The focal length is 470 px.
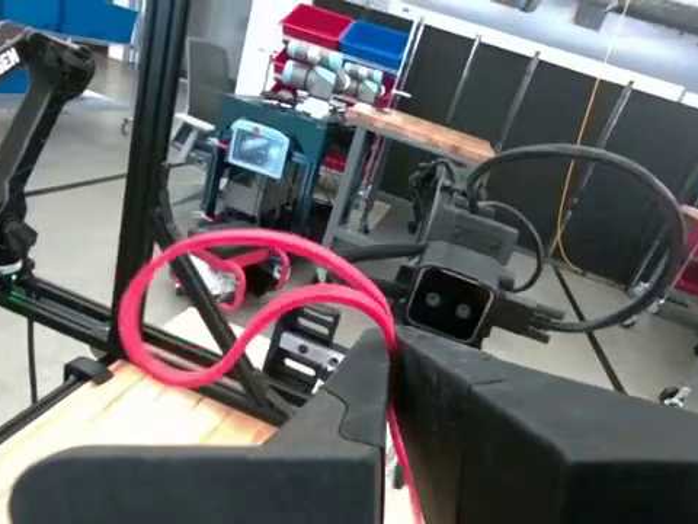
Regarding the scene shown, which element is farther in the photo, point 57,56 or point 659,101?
point 659,101

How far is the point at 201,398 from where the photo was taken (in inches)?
25.33

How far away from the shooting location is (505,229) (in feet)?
1.069

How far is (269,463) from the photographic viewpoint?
3.6 centimetres

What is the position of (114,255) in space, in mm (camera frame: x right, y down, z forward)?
(-1181, -33, 2330)

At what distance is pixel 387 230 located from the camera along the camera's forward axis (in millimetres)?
3336

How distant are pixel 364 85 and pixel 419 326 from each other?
3047 mm

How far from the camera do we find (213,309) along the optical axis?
2.008ft

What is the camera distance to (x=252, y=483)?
0.035m

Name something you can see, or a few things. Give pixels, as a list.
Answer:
- single red rubber band (237, 299)

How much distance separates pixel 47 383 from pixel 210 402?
1.110m

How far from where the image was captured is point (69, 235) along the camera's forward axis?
7.838 ft

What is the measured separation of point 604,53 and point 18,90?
16.059ft

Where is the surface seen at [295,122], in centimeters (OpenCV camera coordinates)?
(-27.0, -70.2, 237.8)

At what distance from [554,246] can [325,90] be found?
2.989 meters

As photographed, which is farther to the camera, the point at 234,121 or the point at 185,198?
the point at 185,198

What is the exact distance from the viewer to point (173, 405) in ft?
2.017
